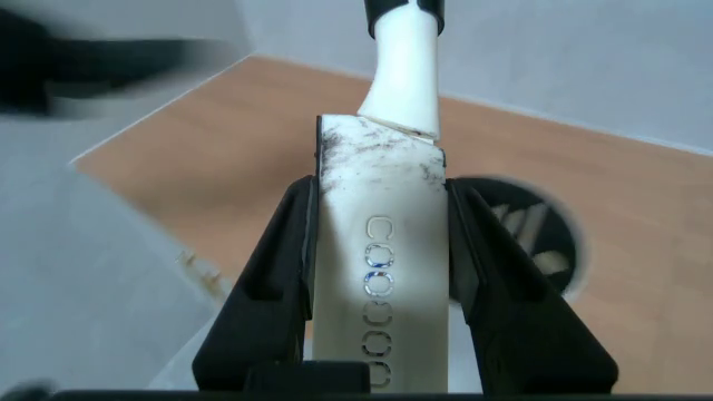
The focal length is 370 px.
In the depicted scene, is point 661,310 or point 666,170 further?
point 666,170

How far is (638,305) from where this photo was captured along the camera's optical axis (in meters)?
0.459

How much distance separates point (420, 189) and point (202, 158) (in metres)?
0.779

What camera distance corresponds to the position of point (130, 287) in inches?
42.14

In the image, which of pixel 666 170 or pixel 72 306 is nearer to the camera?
pixel 666 170

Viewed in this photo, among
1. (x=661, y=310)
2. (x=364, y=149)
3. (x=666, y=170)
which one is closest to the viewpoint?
(x=364, y=149)

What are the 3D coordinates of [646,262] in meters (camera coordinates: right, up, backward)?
(0.404, -0.085, -0.501)

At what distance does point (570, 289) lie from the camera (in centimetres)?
27.6

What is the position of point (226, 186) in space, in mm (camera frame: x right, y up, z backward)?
(-256, 28, -732)

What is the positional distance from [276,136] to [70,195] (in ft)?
1.701

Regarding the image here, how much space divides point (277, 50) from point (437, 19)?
1.056 meters

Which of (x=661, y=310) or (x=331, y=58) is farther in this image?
(x=331, y=58)

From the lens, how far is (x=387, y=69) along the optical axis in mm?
139

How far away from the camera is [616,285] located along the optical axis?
1.581 feet

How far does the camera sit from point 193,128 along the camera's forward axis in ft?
3.012

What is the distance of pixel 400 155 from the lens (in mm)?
132

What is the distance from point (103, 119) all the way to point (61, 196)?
204 millimetres

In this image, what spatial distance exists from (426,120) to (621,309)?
478 mm

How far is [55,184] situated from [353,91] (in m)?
0.734

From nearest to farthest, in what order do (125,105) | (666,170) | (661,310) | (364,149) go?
(364,149), (661,310), (666,170), (125,105)

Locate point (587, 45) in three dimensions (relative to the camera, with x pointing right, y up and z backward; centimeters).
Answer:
(39.4, 26.4, -61.2)

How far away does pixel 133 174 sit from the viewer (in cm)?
80.9

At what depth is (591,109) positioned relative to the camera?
26.67 inches
